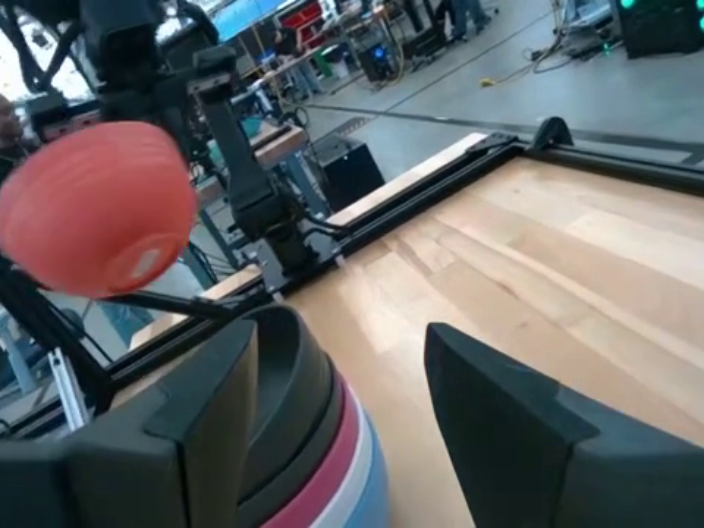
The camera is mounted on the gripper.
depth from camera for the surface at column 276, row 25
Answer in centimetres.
479.3 centimetres
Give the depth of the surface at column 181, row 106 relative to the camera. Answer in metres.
0.396 metres
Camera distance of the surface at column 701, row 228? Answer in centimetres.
44.3 centimetres
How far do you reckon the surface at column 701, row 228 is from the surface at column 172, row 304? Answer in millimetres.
632 millimetres
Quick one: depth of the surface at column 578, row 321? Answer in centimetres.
41.4 centimetres
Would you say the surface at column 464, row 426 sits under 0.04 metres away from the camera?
nope
